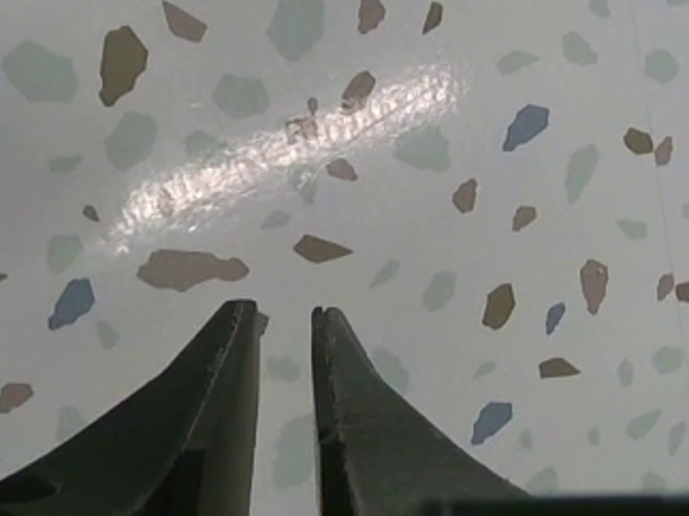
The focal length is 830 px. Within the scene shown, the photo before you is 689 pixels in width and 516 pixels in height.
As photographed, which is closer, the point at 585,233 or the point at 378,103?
the point at 378,103

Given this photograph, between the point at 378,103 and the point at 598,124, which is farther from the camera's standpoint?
the point at 598,124

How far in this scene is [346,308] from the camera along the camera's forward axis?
25.8cm

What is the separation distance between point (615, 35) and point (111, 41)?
0.16m

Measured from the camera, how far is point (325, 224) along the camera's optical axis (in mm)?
247

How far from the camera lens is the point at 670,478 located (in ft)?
1.12

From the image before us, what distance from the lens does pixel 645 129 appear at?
0.28 meters

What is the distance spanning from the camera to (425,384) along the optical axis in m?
0.28

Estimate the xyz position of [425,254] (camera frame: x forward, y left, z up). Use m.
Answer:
(0.264, -0.025, 0.001)

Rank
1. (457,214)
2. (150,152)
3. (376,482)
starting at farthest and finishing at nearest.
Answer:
(457,214) > (150,152) > (376,482)

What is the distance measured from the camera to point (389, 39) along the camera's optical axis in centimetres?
23.7

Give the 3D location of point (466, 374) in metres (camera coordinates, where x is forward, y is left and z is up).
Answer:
(0.284, -0.041, -0.038)

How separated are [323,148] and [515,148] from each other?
6.6 centimetres

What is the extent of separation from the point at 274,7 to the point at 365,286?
0.292 ft

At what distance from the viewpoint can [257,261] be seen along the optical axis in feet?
0.79

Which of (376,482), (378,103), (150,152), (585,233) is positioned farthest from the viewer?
(585,233)

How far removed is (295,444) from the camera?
26.5 centimetres

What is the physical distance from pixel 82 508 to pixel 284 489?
20.8cm

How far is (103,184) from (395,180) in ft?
0.28

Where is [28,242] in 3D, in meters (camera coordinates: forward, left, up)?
(0.214, 0.082, 0.004)

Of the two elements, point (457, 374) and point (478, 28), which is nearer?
point (478, 28)

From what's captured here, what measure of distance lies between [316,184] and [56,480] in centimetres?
17.3

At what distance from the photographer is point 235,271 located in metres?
0.24
